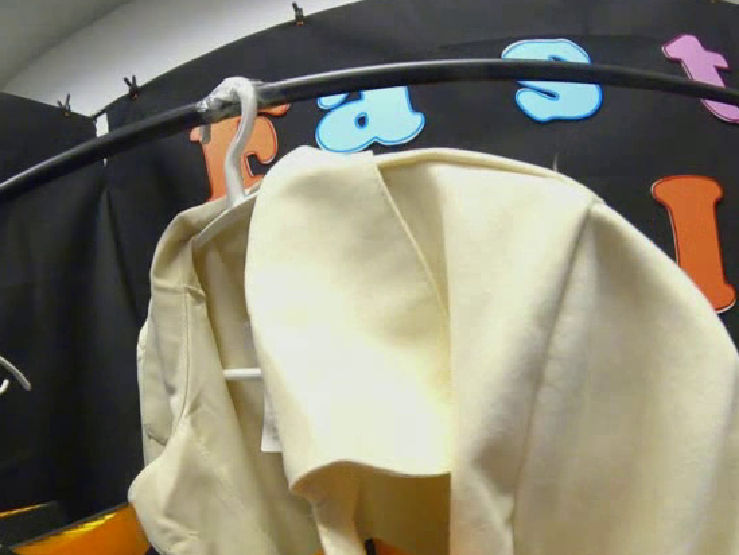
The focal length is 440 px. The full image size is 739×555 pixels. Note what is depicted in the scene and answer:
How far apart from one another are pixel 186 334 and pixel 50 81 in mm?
1376

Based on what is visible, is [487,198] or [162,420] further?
[162,420]

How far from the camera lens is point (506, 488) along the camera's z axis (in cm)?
9.7

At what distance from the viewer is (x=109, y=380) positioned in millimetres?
959

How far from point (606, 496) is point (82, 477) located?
133.0 centimetres

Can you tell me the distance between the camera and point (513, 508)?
0.10m

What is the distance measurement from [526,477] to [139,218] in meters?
1.18

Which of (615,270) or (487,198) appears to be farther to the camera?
(487,198)

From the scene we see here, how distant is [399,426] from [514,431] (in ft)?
0.12

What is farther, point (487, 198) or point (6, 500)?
point (6, 500)

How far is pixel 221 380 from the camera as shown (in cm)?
24.2

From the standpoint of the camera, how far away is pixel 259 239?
0.16m

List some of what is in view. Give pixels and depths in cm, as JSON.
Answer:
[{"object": "shirt", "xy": [513, 394], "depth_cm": 9.7}, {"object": "rail", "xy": [434, 76], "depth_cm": 23.7}]

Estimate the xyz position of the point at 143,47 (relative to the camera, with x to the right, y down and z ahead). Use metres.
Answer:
(-0.693, -0.883, 1.058)

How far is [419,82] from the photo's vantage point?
9.40 inches

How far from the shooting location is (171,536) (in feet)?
0.62

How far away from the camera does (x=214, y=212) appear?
246 millimetres

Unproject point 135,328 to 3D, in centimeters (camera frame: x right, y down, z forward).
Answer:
(-61.7, 13.0, 100.9)
